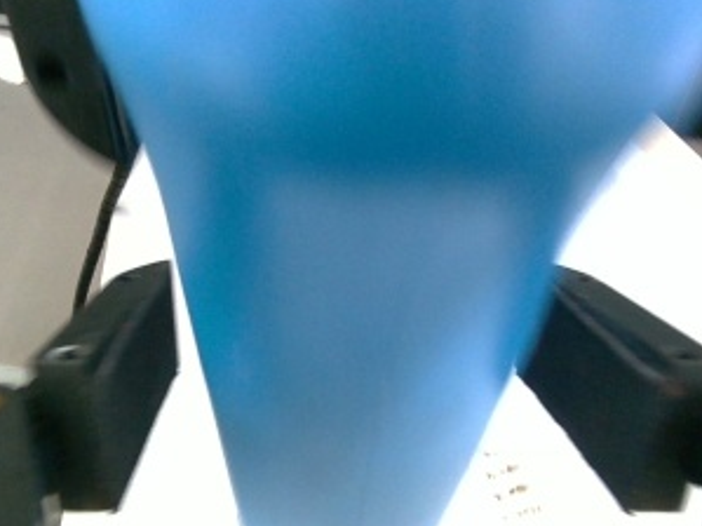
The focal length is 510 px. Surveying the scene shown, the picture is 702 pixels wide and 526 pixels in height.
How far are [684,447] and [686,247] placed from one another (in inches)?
17.43

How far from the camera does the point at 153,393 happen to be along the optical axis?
8.6 centimetres

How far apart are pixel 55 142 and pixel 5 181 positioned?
0.195 metres

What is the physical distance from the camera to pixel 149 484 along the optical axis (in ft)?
0.833

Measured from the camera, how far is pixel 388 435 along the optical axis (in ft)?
0.291

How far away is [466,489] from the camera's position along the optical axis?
0.922ft

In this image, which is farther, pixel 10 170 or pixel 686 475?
pixel 10 170

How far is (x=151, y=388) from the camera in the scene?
84 millimetres

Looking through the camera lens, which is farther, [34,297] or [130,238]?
[34,297]

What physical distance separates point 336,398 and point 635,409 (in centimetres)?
4.1

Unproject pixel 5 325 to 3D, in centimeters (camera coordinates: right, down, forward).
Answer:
(-71.7, 12.9, 98.9)

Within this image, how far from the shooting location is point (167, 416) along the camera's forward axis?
0.914ft

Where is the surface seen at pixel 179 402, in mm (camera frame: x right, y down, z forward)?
(-99, 81, 285)

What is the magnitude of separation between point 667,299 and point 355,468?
0.387 metres

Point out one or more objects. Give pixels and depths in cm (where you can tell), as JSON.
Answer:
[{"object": "blurred blue bottle", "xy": [367, 275]}, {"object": "white table", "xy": [623, 219], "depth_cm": 46.1}]

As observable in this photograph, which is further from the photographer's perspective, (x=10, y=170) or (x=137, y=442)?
(x=10, y=170)

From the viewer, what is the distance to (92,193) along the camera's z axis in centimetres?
126.8

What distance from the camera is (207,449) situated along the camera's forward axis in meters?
0.271
